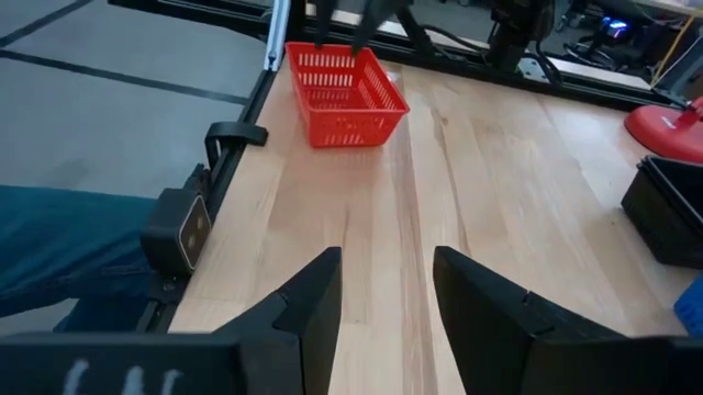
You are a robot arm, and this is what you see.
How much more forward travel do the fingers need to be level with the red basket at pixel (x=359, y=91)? 401 millimeters.
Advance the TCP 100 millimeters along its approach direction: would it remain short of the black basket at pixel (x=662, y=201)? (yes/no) Yes.
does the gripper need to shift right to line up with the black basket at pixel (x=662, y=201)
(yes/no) Yes.
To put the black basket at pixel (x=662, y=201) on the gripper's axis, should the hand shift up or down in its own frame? Down.
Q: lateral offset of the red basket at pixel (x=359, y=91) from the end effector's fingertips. Left by 4 millimeters.
